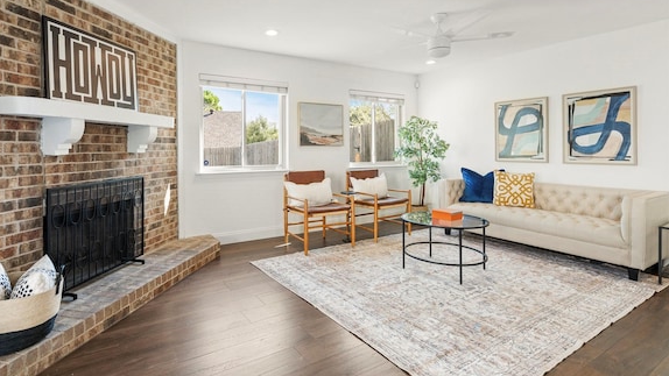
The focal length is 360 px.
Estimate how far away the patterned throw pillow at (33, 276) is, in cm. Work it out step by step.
Edges: (10, 298), (52, 260)
True span ~ 31.1 cm
Span in pixels = sqrt((52 - 10)**2 + (298 - 260)**2) = 57 px
Distance from the camera = focal length * true span / span in pixels = 360 * 31.1 / 57 = 196.4 cm
